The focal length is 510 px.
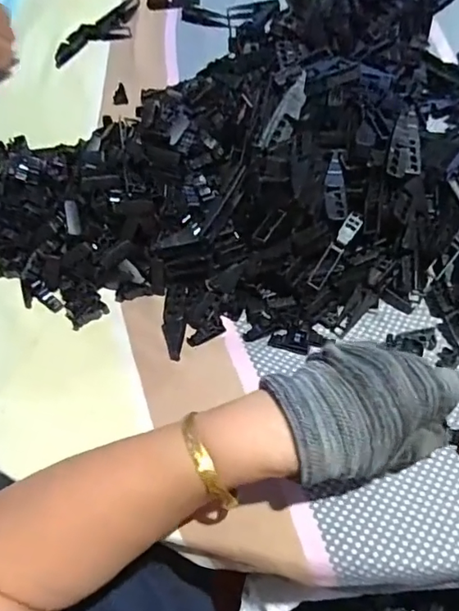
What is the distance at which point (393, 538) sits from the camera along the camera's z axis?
288 mm

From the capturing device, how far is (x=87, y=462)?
0.982 ft

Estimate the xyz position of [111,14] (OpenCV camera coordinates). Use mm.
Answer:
(-148, -369, 724)

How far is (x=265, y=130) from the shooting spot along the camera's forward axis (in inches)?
17.28

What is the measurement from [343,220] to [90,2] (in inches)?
22.32

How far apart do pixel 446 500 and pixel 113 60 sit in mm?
613

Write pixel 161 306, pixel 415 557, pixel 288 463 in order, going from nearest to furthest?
pixel 288 463, pixel 415 557, pixel 161 306

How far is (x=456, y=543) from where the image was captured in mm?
283

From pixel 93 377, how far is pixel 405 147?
305 millimetres

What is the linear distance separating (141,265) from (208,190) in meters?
0.083

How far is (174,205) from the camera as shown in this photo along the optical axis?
43.3 centimetres

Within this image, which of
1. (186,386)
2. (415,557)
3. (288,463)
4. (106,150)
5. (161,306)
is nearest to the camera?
(288,463)

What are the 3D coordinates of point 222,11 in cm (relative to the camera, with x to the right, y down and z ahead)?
(-0.6, -37.2, 70.8)

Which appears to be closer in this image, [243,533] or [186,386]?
[243,533]

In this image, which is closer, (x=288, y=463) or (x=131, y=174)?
(x=288, y=463)

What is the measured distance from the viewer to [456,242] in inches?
15.33

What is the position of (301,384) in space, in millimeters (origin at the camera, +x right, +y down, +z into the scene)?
(38, 42, 268)

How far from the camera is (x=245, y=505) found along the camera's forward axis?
0.312 m

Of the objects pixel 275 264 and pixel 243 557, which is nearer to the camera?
pixel 243 557

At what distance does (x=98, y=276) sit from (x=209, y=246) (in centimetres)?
9.6

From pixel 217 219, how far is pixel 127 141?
0.394 feet

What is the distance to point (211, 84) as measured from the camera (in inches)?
20.77

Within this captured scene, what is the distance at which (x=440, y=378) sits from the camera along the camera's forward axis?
0.268 meters
